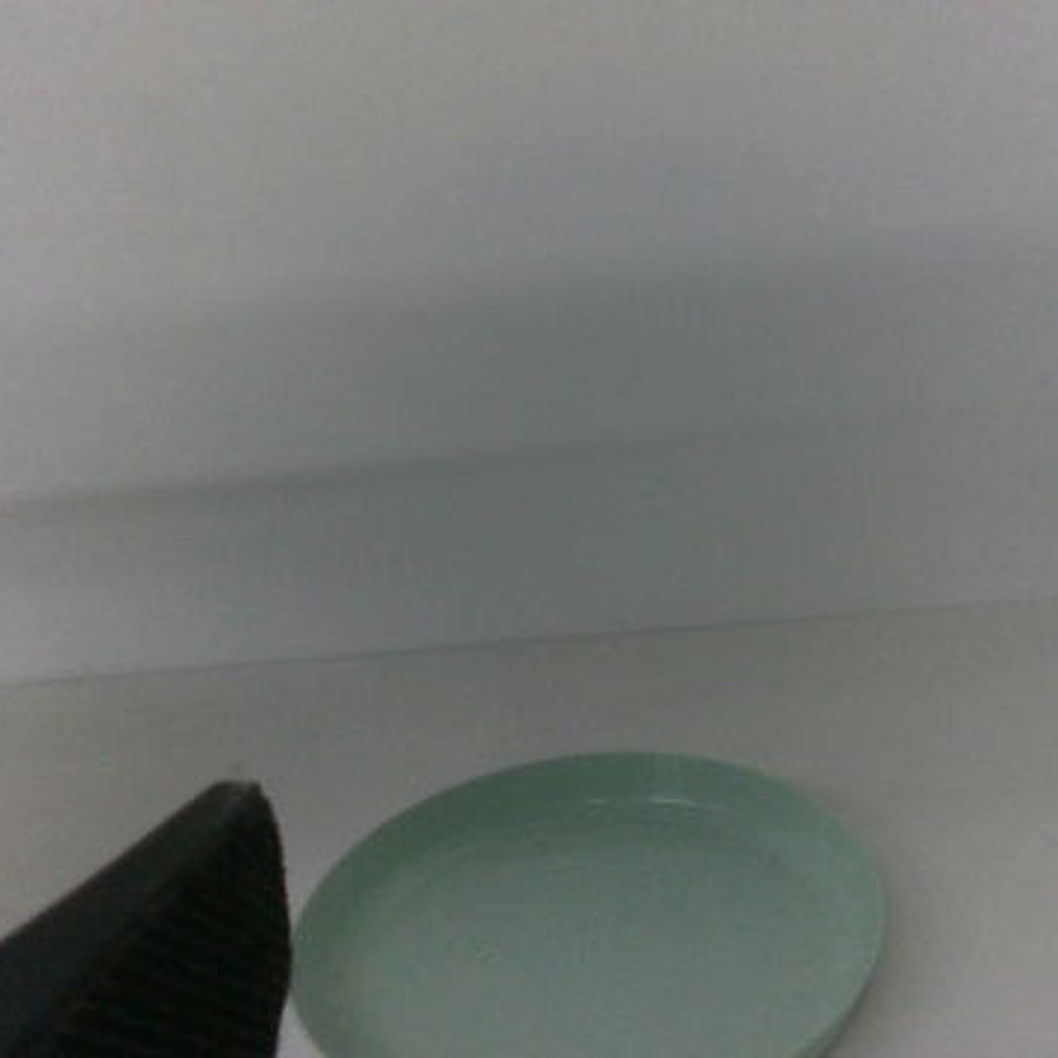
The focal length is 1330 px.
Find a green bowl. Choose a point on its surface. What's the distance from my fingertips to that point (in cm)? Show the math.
Where the fingertips would meet: pixel (691, 880), depth: about 11.9 cm
Green bowl: pixel (592, 912), depth: about 45.3 cm
Ahead = object depth - fingertip depth = 45.3 - 11.9 = 33.4 cm
Right of the fingertips: about -1.5 cm
Down from the fingertips: about 10.0 cm
Straight-line distance = sqrt(ahead^2 + right^2 + down^2) = sqrt(33.4^2 + (-1.5)^2 + 10.0^2) = 34.9 cm
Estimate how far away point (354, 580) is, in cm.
67.0
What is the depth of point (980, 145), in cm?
59.1
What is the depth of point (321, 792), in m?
0.550
